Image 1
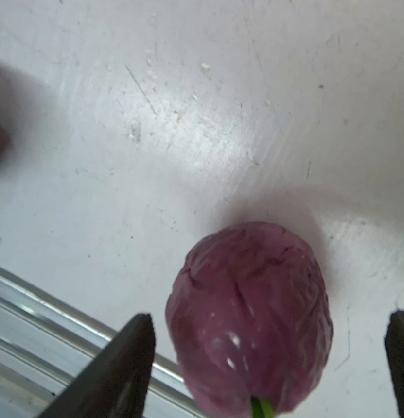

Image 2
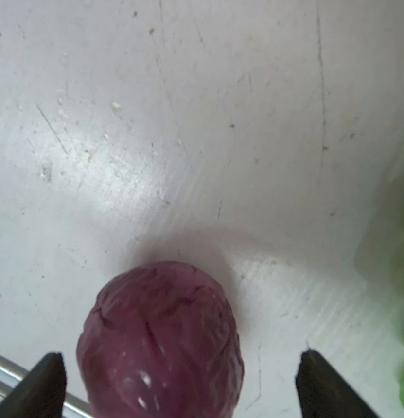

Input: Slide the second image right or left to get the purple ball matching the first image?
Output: right
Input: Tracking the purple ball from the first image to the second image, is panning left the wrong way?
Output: no
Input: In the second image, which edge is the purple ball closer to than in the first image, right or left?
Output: left
